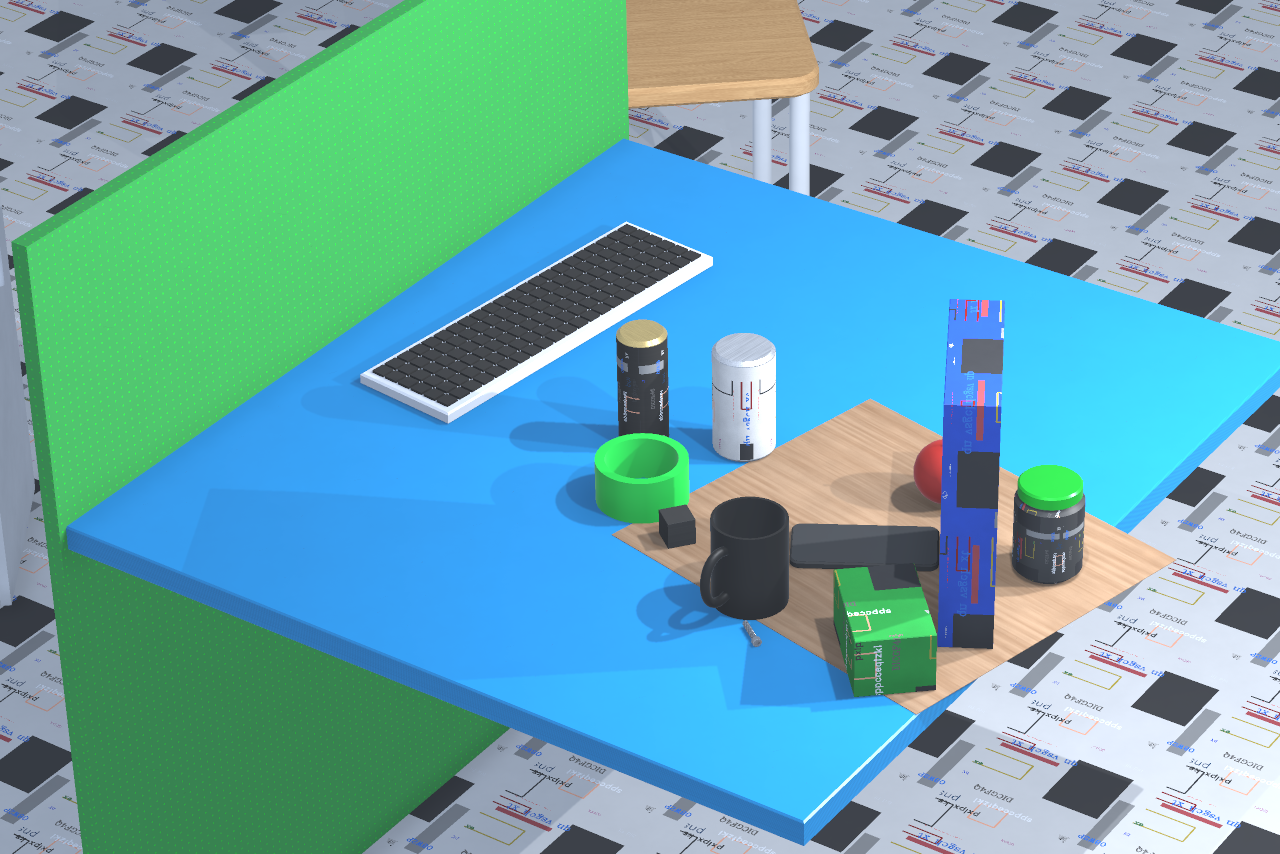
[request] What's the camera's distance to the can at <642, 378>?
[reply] Depth: 4.1 meters.
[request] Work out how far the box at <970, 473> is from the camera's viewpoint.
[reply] About 3.8 meters.
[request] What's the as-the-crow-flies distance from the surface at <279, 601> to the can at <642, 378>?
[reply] Estimated: 0.5 meters.
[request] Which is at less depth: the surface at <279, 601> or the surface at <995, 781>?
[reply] The surface at <279, 601> is the nearer one.
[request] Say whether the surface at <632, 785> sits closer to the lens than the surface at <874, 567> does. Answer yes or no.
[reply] no
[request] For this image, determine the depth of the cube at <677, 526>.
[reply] That's 4.0 meters.
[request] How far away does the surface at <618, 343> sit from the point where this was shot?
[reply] Close to 4.1 meters.
